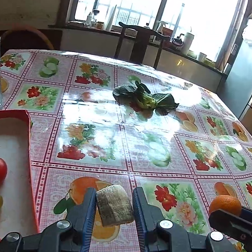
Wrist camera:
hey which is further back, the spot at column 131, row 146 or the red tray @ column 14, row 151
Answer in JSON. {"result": "spot at column 131, row 146"}
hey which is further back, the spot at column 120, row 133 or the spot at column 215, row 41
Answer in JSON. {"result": "spot at column 215, row 41"}
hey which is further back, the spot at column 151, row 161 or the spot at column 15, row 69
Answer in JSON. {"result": "spot at column 15, row 69"}
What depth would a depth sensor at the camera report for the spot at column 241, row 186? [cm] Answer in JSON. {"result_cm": 29.5}
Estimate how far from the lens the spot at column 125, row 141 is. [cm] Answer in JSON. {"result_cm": 30.1}
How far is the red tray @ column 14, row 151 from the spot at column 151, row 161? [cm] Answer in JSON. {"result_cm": 21.8}
